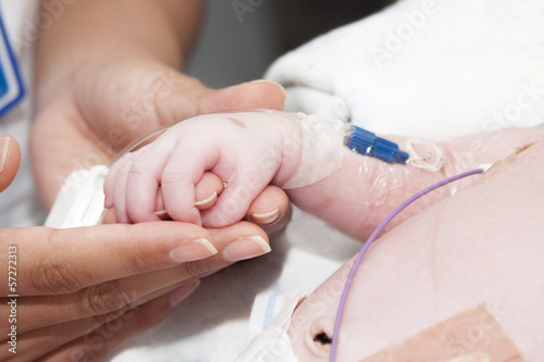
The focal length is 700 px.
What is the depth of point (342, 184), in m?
0.219
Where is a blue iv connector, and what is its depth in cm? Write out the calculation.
Position in the image: (375, 146)
Endpoints: (350, 136), (407, 159)
Span in the image = √((407 − 350)² + (159 − 136)²) = 61 px
Actual span ≈ 1.9 cm
Depth = focal length × actual span / span in the image = 700 × 1.9 / 61 = 21.8 cm
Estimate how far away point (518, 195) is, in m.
0.189
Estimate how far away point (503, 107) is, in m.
0.237
